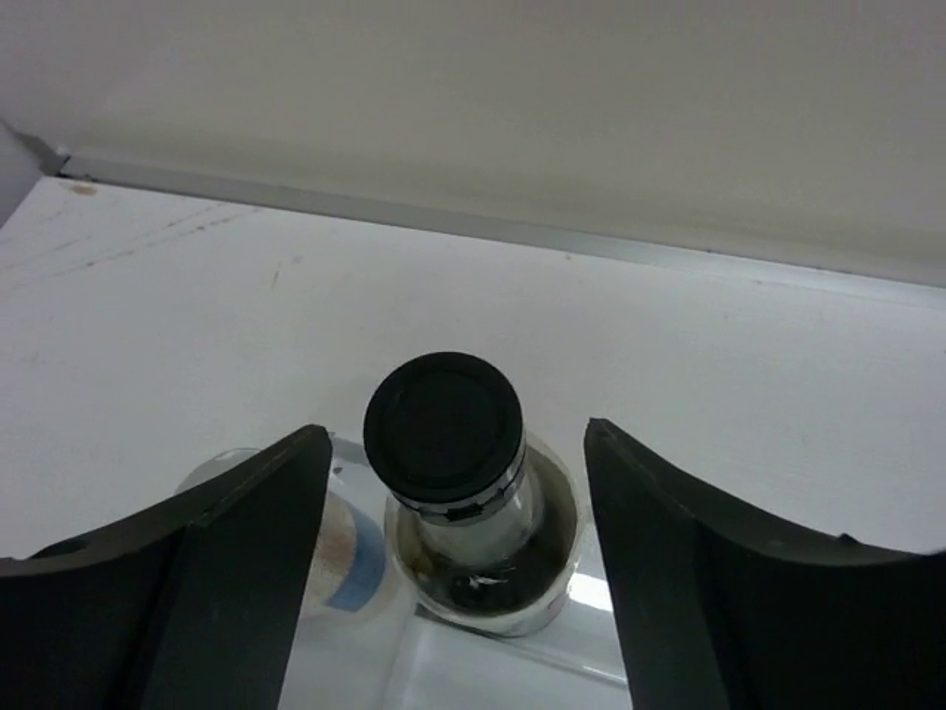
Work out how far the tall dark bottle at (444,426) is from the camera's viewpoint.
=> ~119 mm
